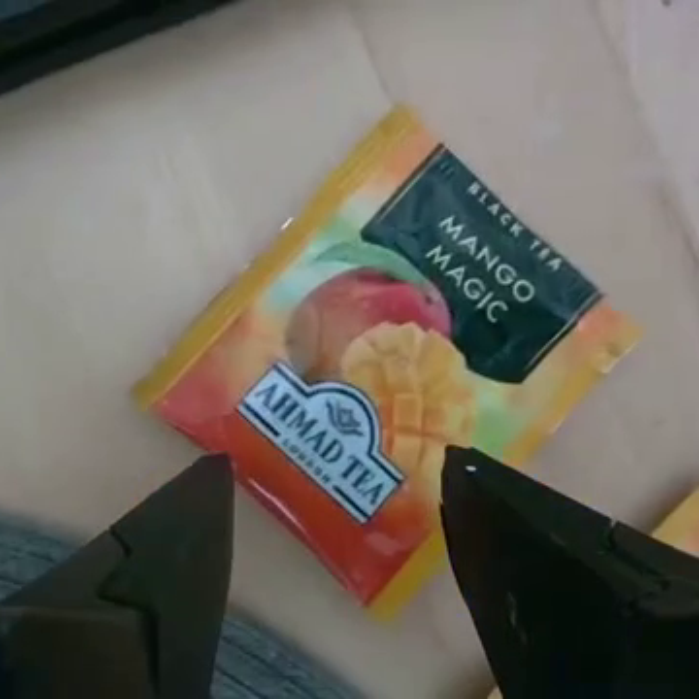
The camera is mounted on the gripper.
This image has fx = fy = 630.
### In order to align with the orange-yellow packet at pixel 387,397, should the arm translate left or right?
Right

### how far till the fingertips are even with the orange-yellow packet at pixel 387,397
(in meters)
About 0.020 meters

